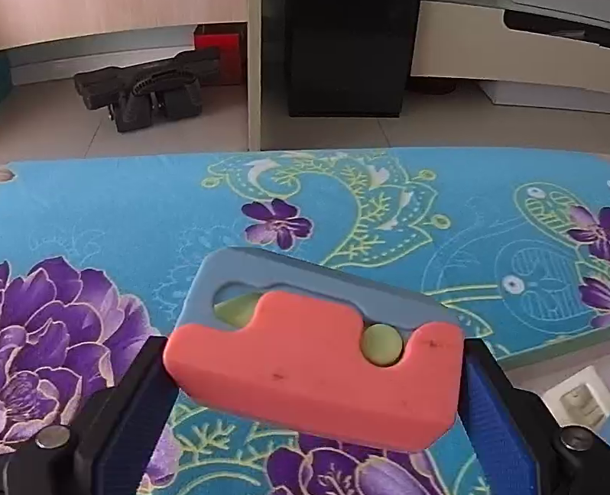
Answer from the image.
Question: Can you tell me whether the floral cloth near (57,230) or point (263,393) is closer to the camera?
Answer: point (263,393)

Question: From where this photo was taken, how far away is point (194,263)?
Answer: 11.0 in

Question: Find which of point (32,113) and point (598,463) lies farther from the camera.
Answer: point (32,113)

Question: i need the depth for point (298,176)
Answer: 13.2 in

